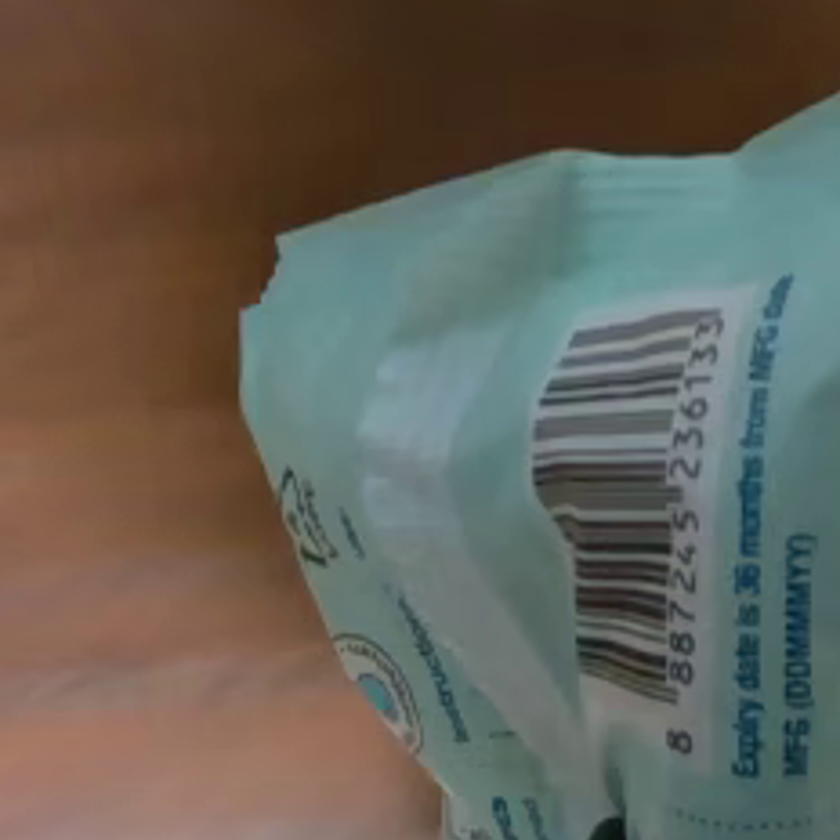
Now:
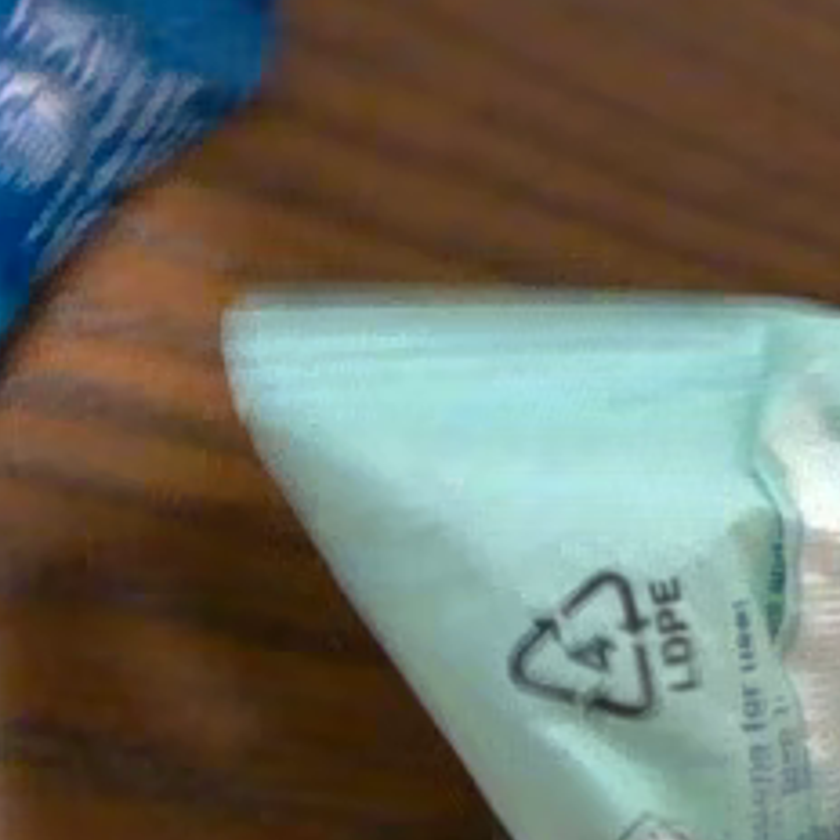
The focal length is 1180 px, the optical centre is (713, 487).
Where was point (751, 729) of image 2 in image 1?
moved
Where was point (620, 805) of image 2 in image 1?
moved
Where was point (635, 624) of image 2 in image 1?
moved
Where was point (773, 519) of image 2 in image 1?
moved
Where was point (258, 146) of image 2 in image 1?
out of view
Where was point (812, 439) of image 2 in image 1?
moved
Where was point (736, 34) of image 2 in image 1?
out of view
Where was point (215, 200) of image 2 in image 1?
out of view
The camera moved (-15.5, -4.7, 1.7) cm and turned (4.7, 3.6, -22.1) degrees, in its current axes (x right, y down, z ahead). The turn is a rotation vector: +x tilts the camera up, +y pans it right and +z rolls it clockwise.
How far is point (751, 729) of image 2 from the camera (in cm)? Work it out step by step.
In image 1: it moved, so can't triangulate
Depth ≈ 8.6 cm
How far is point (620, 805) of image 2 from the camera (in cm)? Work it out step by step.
In image 1: it moved, so can't triangulate
Depth ≈ 8.1 cm
